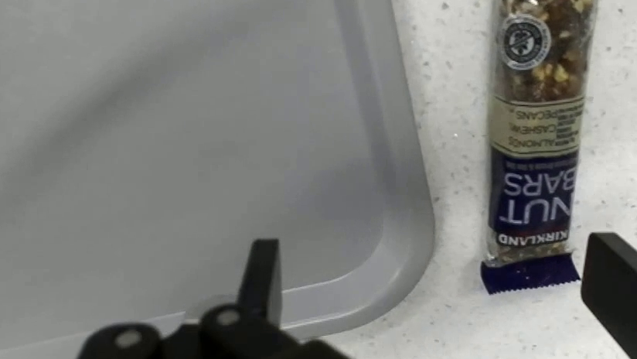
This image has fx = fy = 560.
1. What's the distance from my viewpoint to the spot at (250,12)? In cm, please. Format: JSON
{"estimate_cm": 21.5}
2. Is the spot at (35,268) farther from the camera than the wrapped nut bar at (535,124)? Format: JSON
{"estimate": true}
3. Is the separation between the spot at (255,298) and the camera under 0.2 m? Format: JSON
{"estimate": true}
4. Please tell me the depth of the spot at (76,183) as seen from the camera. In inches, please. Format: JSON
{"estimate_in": 9.8}
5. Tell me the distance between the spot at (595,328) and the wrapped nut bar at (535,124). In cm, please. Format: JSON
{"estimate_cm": 13.9}
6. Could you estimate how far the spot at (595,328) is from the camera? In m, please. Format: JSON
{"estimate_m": 0.293}
